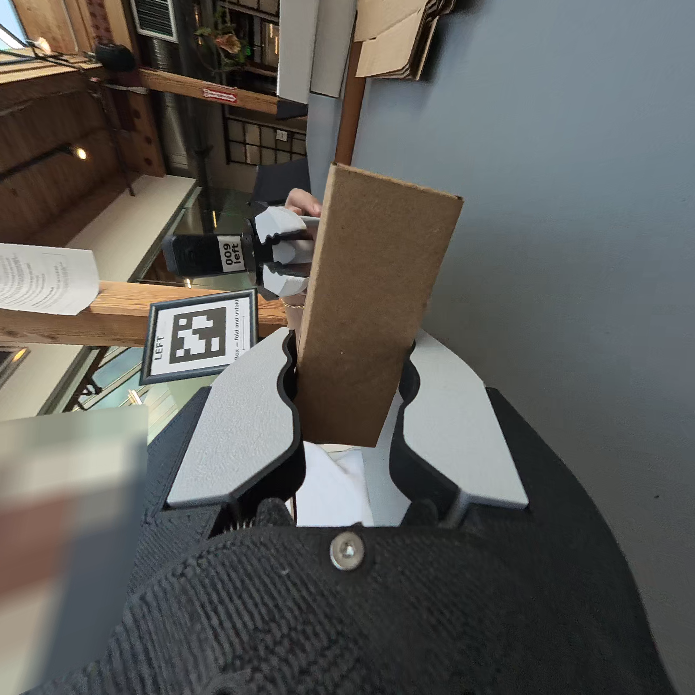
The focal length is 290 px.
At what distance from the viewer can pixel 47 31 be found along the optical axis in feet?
11.63

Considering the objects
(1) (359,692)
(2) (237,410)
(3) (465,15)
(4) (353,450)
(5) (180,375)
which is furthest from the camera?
(5) (180,375)

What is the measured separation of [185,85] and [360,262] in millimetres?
5731

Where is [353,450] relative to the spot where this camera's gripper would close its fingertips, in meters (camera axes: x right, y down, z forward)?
(0.009, 0.174, 0.329)

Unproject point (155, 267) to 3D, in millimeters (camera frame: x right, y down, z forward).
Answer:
(-3185, -1324, 4835)

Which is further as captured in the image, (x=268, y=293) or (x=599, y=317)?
(x=268, y=293)

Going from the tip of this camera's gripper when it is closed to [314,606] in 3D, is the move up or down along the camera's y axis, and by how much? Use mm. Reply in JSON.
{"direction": "down", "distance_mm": 46}

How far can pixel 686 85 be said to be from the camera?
3.42 inches

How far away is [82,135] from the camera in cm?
369.1

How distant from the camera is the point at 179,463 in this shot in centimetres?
6.8

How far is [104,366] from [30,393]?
6.089 ft

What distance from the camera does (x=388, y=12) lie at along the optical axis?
323 millimetres

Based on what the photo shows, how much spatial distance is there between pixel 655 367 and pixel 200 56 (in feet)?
21.53

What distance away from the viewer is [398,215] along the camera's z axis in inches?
3.46

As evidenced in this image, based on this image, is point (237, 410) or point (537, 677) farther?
point (237, 410)

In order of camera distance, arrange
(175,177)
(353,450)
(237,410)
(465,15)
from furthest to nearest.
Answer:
(175,177)
(353,450)
(465,15)
(237,410)

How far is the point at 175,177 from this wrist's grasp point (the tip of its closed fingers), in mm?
6200

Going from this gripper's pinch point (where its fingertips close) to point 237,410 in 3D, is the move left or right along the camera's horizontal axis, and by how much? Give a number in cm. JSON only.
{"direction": "left", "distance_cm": 3.2}

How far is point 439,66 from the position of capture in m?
0.23

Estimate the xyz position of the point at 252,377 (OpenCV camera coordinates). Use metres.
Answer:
(-0.031, 0.010, 0.096)

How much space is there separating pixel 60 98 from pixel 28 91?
0.94 m

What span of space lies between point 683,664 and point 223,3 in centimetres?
776.0

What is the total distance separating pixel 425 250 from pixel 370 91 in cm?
47.9

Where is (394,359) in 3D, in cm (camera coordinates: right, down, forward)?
(1.8, 0.5, 11.1)

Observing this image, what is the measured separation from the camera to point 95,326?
3.215 feet

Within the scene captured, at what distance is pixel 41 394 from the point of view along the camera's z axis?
2.03 meters

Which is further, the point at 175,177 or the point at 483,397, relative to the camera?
the point at 175,177
